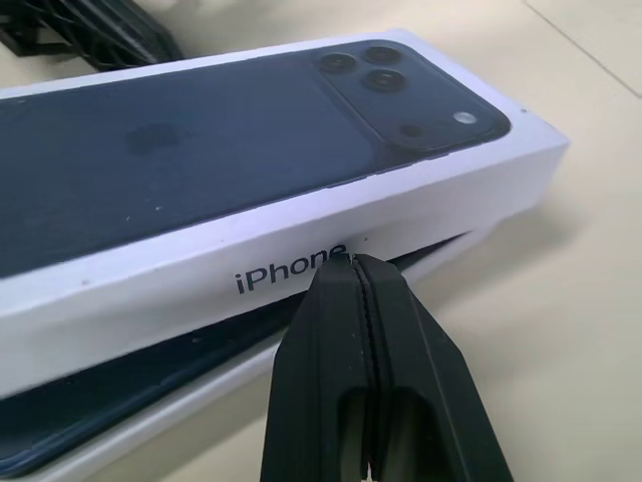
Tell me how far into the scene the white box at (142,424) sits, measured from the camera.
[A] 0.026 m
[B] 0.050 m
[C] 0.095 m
[C]
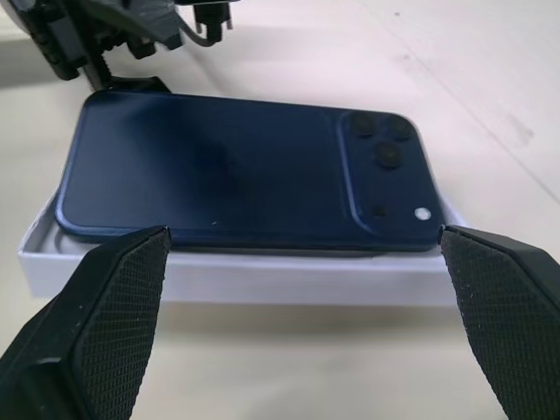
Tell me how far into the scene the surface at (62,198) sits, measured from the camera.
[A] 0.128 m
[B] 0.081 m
[A]
